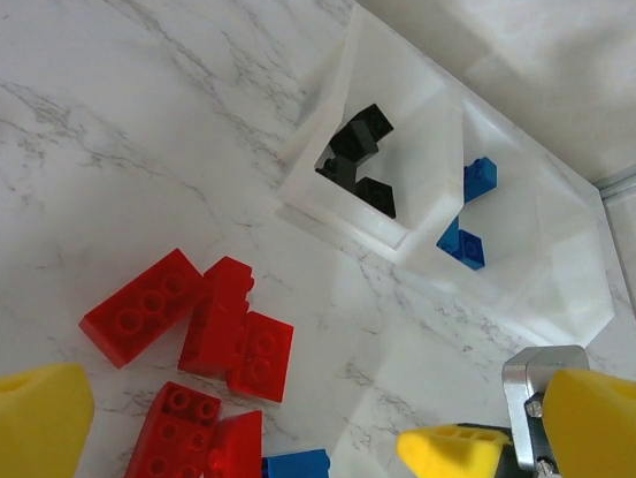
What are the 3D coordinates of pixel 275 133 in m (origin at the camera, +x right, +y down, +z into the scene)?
(-0.035, -0.088, 0.376)

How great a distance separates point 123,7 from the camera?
33.2 centimetres

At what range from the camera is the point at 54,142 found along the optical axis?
0.263 meters

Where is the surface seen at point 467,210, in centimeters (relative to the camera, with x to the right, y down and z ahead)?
(16.6, -3.2, 50.1)

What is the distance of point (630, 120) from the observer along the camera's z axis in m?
0.709

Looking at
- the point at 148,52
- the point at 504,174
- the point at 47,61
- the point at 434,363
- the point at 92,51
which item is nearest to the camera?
the point at 47,61

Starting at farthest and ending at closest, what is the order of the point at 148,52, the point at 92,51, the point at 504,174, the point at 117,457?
the point at 504,174 > the point at 148,52 > the point at 92,51 > the point at 117,457

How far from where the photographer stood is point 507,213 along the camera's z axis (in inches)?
17.85

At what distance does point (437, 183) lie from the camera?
0.361 metres

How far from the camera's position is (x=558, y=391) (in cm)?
9.2

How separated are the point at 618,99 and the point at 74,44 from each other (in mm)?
723

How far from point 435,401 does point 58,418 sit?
1.096 feet

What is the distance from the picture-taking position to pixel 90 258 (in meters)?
0.249

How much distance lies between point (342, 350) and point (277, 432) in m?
0.079

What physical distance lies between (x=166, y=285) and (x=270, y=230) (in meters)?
0.103

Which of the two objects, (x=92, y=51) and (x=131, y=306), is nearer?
(x=131, y=306)

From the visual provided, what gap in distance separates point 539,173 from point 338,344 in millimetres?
296

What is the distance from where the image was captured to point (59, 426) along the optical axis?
0.082 m

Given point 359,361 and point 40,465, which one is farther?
point 359,361

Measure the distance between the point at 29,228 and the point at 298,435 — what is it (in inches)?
7.80

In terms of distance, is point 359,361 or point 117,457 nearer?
point 117,457

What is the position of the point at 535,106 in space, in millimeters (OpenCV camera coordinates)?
(336, -204, 699)

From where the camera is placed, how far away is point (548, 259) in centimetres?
40.4
